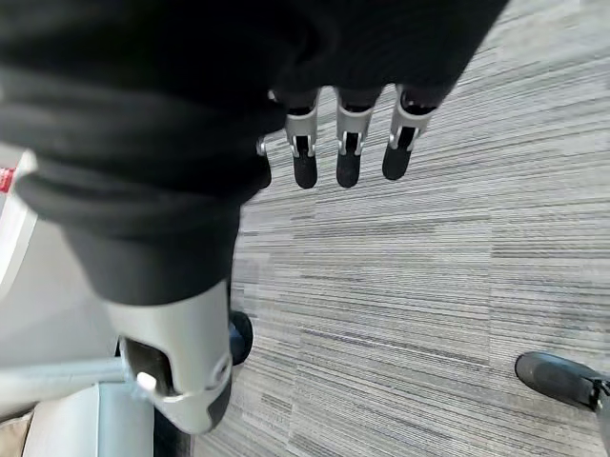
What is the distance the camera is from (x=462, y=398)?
56.6 centimetres

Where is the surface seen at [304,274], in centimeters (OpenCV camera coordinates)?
(3.4, 8.9, 84.0)

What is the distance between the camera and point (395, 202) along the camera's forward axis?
2.331 ft

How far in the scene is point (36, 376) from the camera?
29.95 inches

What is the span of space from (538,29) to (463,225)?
41.3 centimetres

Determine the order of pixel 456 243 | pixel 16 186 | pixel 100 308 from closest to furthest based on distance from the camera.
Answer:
1. pixel 16 186
2. pixel 456 243
3. pixel 100 308

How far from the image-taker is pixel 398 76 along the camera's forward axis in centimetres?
7.3

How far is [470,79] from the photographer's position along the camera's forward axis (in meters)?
0.648

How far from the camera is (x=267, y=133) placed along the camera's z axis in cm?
6.7

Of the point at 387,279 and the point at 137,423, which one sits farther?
the point at 137,423

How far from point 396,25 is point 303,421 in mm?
862

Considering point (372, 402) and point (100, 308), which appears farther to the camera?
point (100, 308)

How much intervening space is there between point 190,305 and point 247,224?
97.4 cm

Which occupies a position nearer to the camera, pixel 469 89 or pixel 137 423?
pixel 469 89

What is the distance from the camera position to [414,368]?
0.627m

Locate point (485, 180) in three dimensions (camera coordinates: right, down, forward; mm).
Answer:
(385, -126, 598)

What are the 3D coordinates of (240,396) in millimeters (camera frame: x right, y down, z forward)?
(-157, 463, 899)

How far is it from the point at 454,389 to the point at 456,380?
0.019 m

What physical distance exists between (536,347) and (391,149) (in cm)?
55.4

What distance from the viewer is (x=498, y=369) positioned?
53.9 centimetres

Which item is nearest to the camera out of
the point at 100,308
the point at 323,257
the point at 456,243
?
the point at 456,243

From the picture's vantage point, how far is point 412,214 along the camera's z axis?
67.9 centimetres

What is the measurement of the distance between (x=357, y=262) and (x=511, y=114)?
0.433 metres
